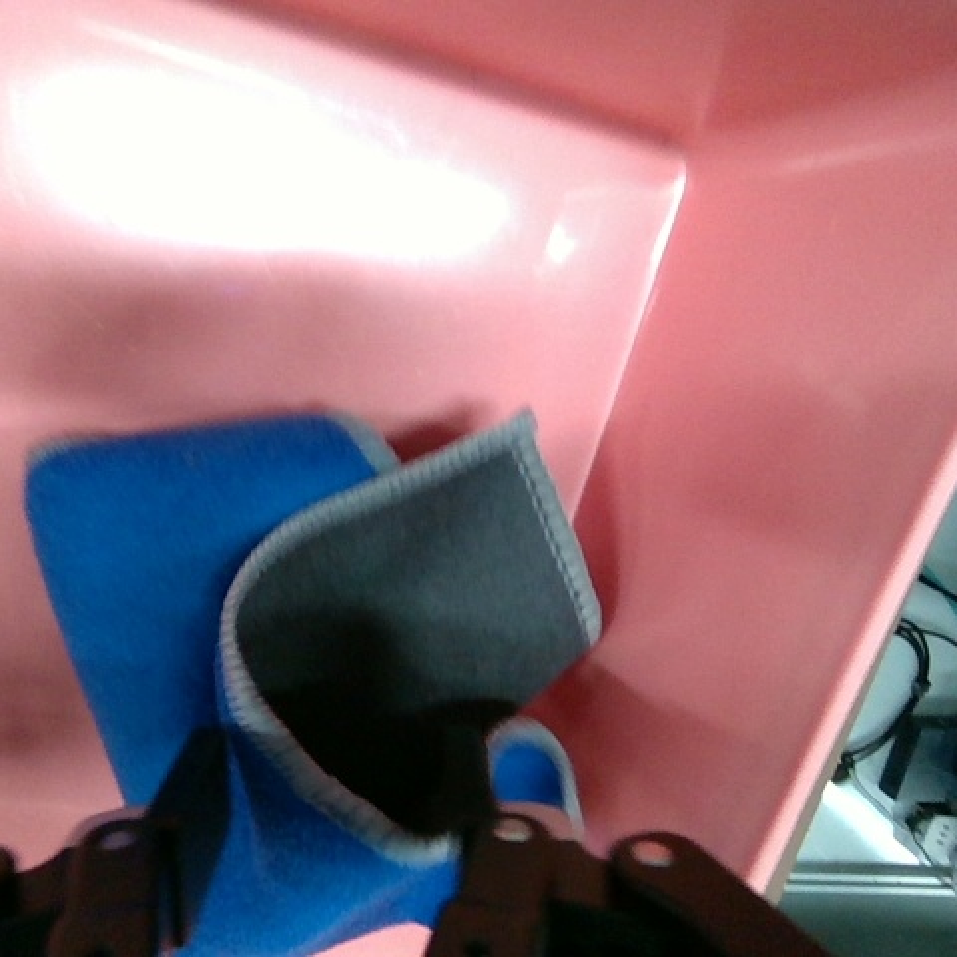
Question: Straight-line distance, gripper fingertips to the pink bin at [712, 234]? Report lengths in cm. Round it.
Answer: 15

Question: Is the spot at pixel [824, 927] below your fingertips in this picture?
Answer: yes

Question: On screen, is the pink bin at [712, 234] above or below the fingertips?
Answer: above

